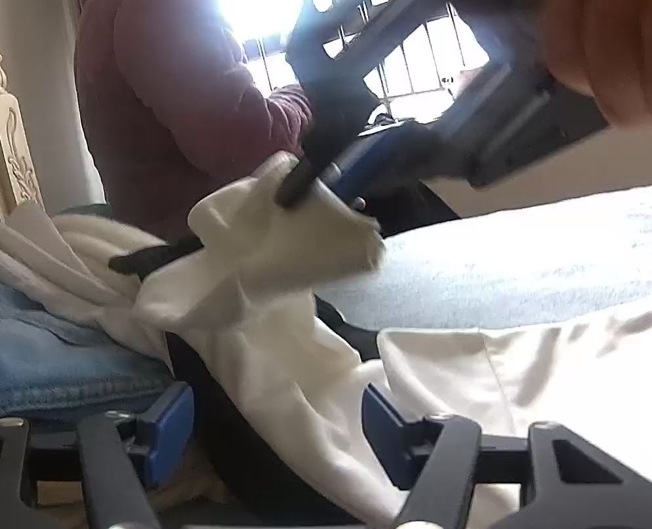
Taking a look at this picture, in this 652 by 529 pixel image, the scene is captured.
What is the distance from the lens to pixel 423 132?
0.539 ft

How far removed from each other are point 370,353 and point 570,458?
28.8 centimetres

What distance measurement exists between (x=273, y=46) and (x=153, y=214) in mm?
1703

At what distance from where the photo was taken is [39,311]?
27.0 centimetres

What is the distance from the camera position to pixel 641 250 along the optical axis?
0.447 metres

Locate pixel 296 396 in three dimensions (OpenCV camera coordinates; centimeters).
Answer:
(-1.3, 6.1, 22.2)

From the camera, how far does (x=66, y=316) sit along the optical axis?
10.62 inches

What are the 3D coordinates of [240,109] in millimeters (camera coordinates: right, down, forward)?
(-101, -188, 567)

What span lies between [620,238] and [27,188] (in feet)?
4.361

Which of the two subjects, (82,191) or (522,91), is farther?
(82,191)

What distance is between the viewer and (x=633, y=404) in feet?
0.752

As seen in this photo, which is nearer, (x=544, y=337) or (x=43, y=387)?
(x=43, y=387)

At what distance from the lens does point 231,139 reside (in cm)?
57.9

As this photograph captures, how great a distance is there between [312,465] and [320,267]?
9.0 centimetres

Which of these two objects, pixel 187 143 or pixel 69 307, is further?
pixel 187 143

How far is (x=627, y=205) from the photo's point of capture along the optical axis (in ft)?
1.991

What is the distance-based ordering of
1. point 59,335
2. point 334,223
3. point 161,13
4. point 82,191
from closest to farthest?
point 334,223
point 59,335
point 161,13
point 82,191

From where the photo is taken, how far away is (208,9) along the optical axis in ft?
1.816

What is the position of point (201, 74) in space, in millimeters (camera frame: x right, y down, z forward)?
(-147, -232, 549)

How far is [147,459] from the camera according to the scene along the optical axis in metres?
0.094

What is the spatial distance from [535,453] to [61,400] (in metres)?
0.198

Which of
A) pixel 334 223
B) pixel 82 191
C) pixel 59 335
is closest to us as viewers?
pixel 334 223

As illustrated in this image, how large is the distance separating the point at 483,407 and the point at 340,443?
0.088 m
